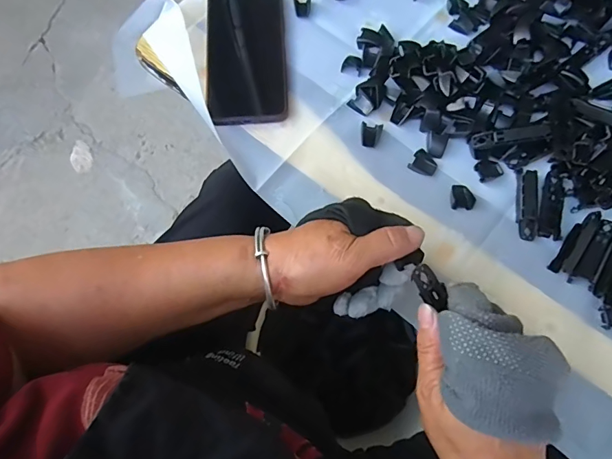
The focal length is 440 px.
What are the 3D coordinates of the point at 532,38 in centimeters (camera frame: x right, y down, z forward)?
(21.5, -18.1, 41.6)

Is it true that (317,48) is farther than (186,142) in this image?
No

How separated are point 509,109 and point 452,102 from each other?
55 millimetres

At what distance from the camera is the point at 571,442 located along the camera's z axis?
1.070 feet

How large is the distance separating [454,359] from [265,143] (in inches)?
9.92

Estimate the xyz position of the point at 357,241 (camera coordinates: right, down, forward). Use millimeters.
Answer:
(34, 8, 285)

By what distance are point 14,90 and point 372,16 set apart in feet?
2.89

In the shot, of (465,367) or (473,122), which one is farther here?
(473,122)

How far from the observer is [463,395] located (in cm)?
24.7

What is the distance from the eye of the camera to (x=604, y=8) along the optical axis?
424mm

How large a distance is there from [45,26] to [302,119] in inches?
37.23

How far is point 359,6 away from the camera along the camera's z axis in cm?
46.1

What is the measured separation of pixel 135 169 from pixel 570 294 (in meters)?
0.82

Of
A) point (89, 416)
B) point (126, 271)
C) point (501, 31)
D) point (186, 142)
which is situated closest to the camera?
point (89, 416)

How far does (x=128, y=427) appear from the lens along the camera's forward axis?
214 millimetres

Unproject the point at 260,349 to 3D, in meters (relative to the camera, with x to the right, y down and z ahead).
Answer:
(-0.070, 0.186, 0.681)

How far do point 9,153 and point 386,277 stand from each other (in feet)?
3.08

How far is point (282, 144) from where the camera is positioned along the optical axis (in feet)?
1.34

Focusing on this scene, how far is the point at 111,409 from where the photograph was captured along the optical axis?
0.22 metres

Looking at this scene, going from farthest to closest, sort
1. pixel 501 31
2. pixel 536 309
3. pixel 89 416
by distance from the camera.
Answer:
pixel 501 31, pixel 536 309, pixel 89 416

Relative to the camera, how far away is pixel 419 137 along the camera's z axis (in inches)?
16.00

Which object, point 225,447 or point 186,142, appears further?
point 186,142

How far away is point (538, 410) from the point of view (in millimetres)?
253
